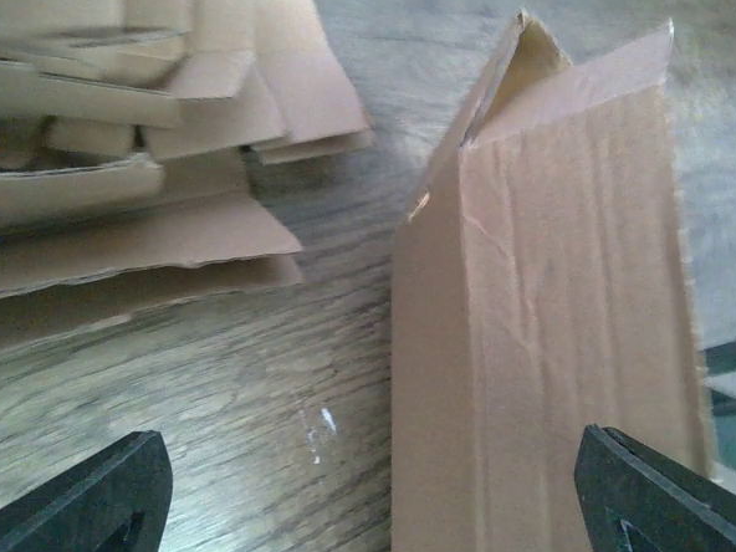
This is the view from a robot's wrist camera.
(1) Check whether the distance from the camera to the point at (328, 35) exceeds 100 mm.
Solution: yes
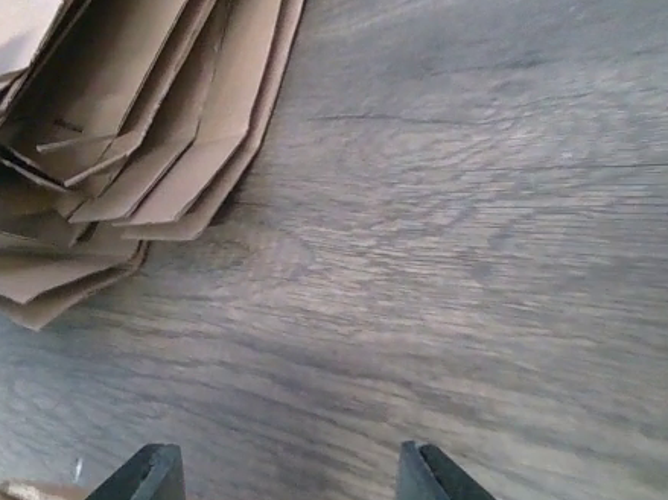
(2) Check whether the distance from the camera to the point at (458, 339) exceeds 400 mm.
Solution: no
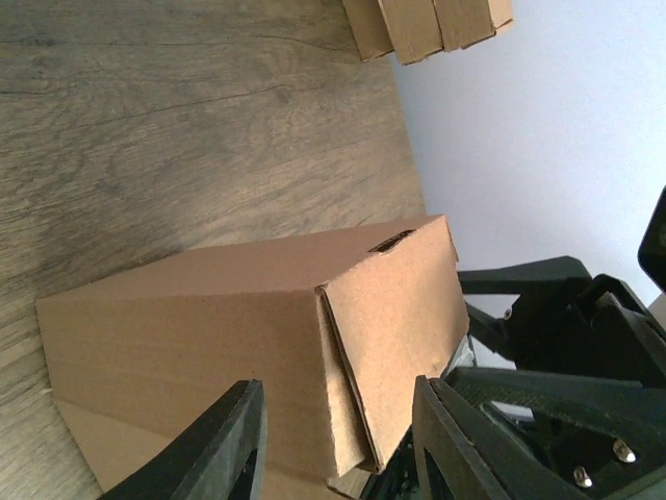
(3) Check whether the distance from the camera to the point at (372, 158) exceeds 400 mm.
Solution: yes
